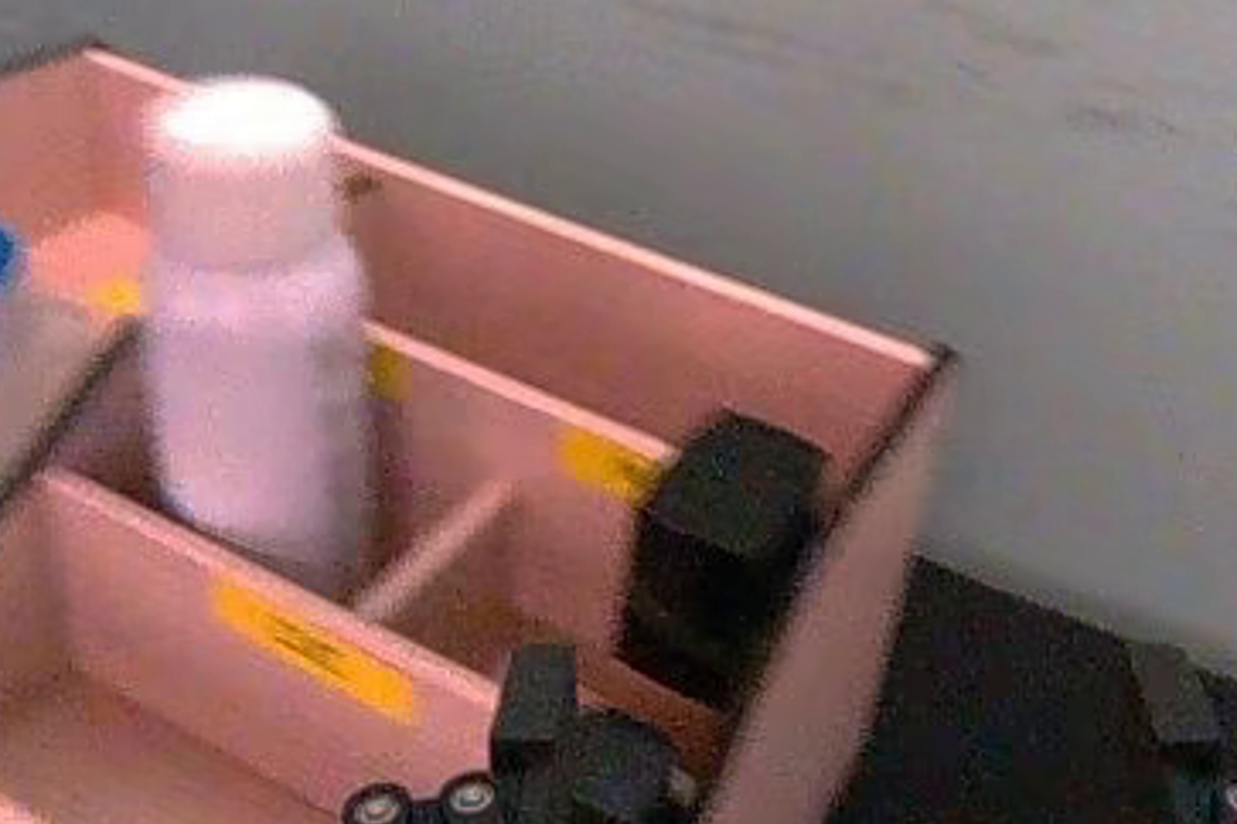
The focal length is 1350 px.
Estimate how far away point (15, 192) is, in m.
0.39
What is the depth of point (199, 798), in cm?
29.2
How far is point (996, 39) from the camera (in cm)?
37.9
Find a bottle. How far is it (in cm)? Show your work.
Pixel: (253, 280)
Endpoints: (148, 338), (362, 338)
Span in the image = 362 - 148 = 214 px
Physical span ≈ 4.1 cm
Depth = focal length · physical span / span in the image = 1350 · 4.1 / 214 = 25.9 cm
